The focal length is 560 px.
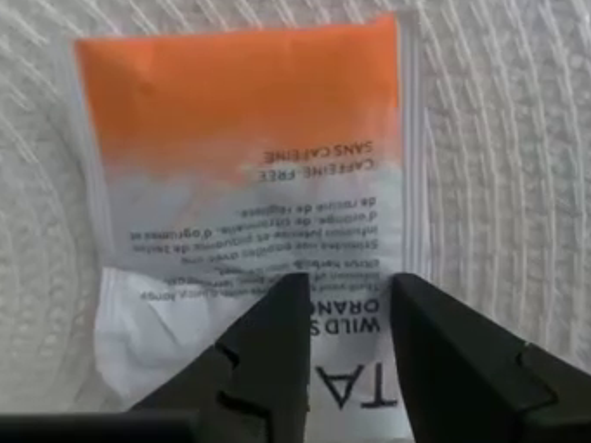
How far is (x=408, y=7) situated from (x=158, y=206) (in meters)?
0.063

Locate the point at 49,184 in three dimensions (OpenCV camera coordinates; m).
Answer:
(-0.052, -0.008, 0.119)

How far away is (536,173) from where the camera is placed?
0.109 metres

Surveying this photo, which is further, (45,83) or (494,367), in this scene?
(45,83)

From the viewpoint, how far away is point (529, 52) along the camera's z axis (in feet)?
0.345

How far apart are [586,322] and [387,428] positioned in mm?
46

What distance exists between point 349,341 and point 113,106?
0.217 feet

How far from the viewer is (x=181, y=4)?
110 mm

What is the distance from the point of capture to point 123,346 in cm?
12.0

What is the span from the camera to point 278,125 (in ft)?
0.354

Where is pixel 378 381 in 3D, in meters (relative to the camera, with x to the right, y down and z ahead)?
(0.017, 0.033, 0.117)

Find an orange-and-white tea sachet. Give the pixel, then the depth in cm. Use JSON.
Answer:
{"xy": [246, 182], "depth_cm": 11.1}

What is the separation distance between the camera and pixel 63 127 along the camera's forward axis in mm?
117

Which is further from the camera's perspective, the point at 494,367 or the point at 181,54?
the point at 181,54

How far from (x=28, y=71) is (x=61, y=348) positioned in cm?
6.0

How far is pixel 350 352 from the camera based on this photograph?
11.6cm

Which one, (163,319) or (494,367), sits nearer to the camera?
(494,367)

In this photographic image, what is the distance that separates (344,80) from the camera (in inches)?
4.16
